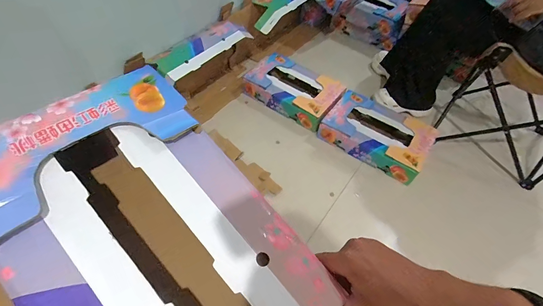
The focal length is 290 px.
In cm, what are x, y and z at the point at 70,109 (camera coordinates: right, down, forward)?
(-23.6, -5.1, 34.0)

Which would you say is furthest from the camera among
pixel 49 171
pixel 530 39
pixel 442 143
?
pixel 442 143

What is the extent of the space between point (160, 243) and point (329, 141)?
0.902 m

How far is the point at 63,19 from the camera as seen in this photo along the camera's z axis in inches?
36.18

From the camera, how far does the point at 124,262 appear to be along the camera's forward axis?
279 mm

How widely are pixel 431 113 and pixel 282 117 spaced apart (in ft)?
2.252

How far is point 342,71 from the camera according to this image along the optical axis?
1.735m

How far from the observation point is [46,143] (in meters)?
0.312

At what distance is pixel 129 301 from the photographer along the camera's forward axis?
0.265 m

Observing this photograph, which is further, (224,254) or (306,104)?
(306,104)

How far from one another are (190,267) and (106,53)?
943mm

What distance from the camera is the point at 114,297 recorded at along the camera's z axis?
264 millimetres

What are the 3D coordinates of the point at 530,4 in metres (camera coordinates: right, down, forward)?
(0.713, -0.407, 0.798)

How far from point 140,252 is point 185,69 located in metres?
0.831

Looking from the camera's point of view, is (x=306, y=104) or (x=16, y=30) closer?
(x=16, y=30)

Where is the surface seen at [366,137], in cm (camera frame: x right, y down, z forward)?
(36.4, -5.8, 110.7)

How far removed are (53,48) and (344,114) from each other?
104.4 cm

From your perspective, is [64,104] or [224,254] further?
[64,104]

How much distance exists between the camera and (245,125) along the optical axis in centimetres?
122.7

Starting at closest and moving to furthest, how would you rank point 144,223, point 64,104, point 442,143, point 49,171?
point 49,171 → point 64,104 → point 144,223 → point 442,143

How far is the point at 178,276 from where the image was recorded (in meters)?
0.363

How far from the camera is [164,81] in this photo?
15.29 inches

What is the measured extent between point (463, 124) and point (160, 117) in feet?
4.363
